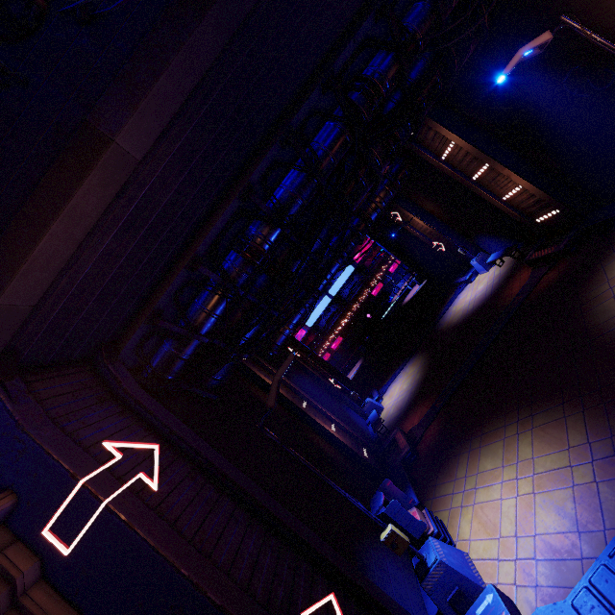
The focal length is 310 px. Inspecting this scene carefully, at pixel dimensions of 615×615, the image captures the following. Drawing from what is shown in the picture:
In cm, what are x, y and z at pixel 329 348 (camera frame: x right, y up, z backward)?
(380, -718, -5403)

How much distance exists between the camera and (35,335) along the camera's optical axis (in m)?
4.72

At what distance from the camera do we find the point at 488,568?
6.57 metres

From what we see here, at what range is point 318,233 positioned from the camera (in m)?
8.42

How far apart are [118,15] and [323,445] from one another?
12.3 meters

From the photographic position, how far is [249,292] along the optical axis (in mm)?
8680

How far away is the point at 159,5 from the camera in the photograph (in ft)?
12.9

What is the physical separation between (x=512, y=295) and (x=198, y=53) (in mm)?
14979

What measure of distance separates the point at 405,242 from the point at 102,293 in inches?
1081

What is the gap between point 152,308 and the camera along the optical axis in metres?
6.72

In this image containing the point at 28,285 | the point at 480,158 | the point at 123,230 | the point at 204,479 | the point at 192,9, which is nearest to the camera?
the point at 192,9

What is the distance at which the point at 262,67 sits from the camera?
17.0 feet

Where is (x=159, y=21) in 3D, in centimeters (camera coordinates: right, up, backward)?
(-183, 352, -379)

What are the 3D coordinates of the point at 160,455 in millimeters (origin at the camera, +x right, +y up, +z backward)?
(-2697, -2715, -5660)

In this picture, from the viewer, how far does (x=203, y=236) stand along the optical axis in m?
6.69

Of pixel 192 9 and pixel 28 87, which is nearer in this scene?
pixel 192 9

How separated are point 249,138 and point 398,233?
952 inches

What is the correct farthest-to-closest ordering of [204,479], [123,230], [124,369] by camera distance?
1. [124,369]
2. [204,479]
3. [123,230]

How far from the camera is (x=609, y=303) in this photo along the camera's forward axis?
8.53m

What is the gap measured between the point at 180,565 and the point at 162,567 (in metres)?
0.21

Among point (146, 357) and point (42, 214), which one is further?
point (146, 357)

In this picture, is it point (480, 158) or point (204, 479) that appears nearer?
point (204, 479)

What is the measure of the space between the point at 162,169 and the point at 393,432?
14.0m
